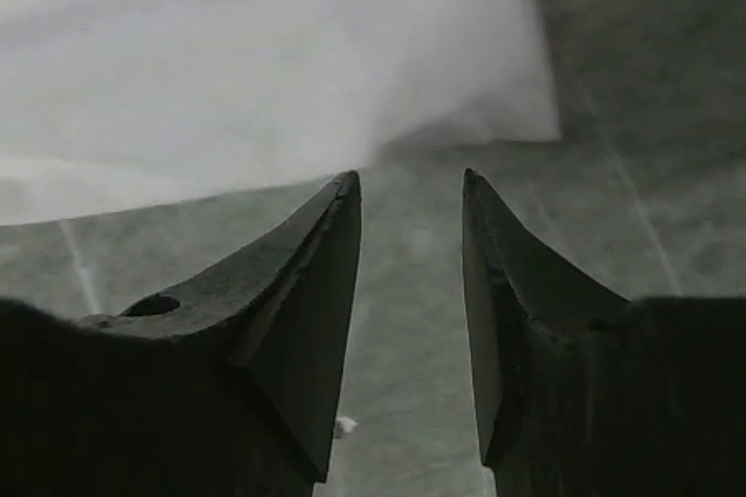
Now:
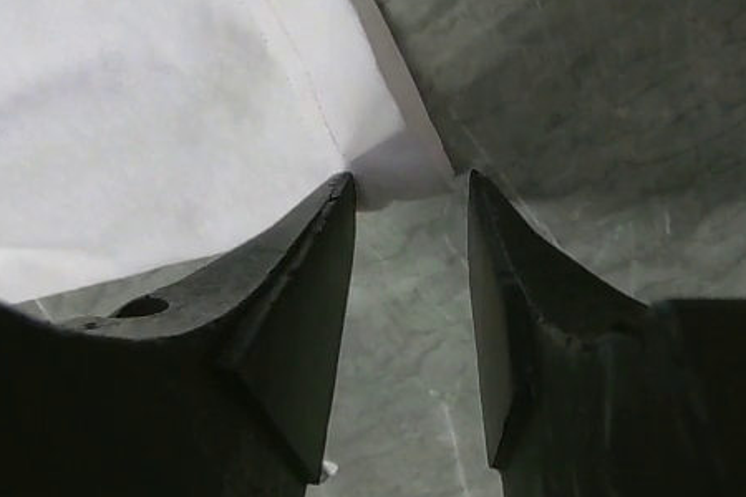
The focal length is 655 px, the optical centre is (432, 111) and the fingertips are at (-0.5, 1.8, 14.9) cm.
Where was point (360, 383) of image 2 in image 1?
[403, 333]
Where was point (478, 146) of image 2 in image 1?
[585, 95]
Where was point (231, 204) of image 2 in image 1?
[318, 134]
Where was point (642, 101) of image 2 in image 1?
out of view
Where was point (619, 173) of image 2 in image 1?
[711, 133]
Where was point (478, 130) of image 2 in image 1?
[590, 79]
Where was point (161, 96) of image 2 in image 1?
[275, 11]
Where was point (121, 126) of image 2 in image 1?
[223, 37]
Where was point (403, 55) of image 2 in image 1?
out of view
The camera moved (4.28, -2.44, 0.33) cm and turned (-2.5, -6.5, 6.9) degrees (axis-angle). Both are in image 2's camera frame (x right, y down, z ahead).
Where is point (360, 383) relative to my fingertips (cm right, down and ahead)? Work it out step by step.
Same point in image 1: (403, 333)
Lens distortion: small
Without the rotation = (403, 333) rotated by (2.5, 6.5, -6.9) degrees = (502, 300)
Parallax in x = 502 - 360 = 142 px
Pixels from centre = 502 - 432 = 70 px
Depth = (focal length · move right - pixels from centre · move ahead) / parallax = (655 · 4.28 - 70 · 0.33) / 142 = (2803.4 - 23.1) / 142 = 2780.3 / 142 = 19.6 cm
Right of the camera = (x - centre x) · depth / focal length = (360 - 432) · 19.6 / 655 = -2.2 cm
Down from the camera = (y - centre y) · depth / focal length = (383 - 111) · 19.6 / 655 = 8.1 cm
Offset = (right, down, depth) - fingertips = (-2.2, 8.1, 19.6) - (-0.5, 1.8, 14.9) = (-1.7, 6.3, 4.7) cm
Is that point where the fingertips would close? no
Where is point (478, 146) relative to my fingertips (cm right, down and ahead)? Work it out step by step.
Same point in image 1: (585, 95)
Lens distortion: small
Without the rotation = (585, 95) rotated by (2.5, 6.5, -6.9) degrees = (661, 42)
Parallax in x = 661 - 478 = 183 px
Pixels from centre = 661 - 432 = 229 px
Depth = (focal length · move right - pixels from centre · move ahead) / parallax = (655 · 4.28 - 229 · 0.33) / 183 = (2803.4 - 75.57) / 183 = 2727.83 / 183 = 14.9 cm
Right of the camera = (x - centre x) · depth / focal length = (478 - 432) · 14.9 / 655 = 1.0 cm
Down from the camera = (y - centre y) · depth / focal length = (146 - 111) · 14.9 / 655 = 0.8 cm
Offset = (right, down, depth) - fingertips = (1.0, 0.8, 14.9) - (-0.5, 1.8, 14.9) = (1.5, -1.0, 0.0) cm
Is that point where the fingertips would close? maybe
